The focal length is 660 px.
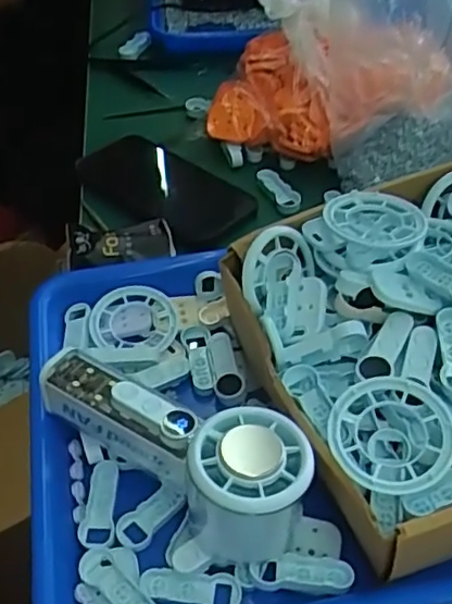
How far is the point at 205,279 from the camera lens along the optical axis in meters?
0.439

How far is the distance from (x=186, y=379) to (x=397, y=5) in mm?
285

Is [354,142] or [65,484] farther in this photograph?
[354,142]

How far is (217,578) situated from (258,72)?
1.349 feet

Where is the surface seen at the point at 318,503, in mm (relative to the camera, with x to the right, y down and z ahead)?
(49, 106, 344)

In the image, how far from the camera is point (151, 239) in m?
0.466

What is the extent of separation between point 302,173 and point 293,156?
21mm

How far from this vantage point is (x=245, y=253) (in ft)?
1.212

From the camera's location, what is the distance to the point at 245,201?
512mm

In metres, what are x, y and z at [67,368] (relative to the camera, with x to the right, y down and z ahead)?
(-0.086, 0.036, 0.354)

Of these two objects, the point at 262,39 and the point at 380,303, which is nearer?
the point at 380,303

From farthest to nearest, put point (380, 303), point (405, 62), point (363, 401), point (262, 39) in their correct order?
point (262, 39), point (405, 62), point (380, 303), point (363, 401)

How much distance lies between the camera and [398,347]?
33.6cm

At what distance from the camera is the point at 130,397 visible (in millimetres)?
331

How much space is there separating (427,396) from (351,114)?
262 mm

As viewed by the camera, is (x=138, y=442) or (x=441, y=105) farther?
(x=441, y=105)

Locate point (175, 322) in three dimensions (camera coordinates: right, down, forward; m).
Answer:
(-0.033, 0.014, 0.429)

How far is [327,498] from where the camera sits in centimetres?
34.3

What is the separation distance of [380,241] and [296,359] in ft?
0.265

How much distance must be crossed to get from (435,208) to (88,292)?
0.227m

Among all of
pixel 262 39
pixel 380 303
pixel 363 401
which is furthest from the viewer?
pixel 262 39

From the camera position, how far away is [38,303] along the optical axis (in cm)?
42.3

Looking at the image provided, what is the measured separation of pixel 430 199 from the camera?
0.408 meters
